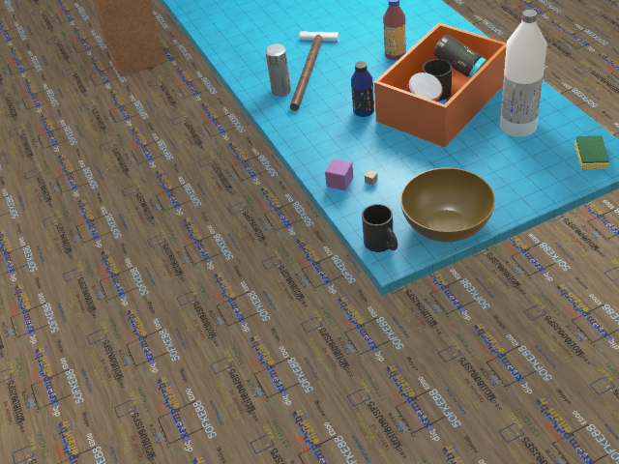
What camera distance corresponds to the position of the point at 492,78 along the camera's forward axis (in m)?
2.101

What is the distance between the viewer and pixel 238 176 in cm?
340.4

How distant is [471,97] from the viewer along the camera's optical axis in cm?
203.7

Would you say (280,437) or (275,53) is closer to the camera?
(275,53)

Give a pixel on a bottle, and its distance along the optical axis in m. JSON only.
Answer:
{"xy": [362, 90], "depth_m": 2.081}

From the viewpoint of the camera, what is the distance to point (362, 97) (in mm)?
2096

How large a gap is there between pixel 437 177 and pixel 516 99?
28.3 centimetres

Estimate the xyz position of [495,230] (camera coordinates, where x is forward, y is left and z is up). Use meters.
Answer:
(1.818, -0.402, 0.003)

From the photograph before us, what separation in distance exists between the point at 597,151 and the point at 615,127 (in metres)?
1.593

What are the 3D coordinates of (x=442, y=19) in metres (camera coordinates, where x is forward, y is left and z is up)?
(2.421, -0.382, 0.610)

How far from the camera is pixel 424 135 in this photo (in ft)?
6.709

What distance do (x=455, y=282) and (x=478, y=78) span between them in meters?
1.034

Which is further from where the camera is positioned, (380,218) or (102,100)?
(102,100)

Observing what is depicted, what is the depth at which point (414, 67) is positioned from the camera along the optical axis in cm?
215.8

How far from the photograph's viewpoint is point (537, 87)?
193.4cm

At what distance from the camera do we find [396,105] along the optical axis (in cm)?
204.0

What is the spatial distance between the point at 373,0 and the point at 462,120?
66.7cm

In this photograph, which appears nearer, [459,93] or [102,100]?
[459,93]
